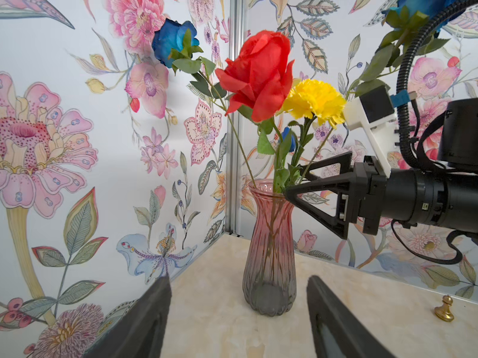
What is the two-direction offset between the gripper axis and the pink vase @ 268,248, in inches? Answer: 2.0 to the right and 6.9 down
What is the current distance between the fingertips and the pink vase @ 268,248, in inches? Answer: 10.4
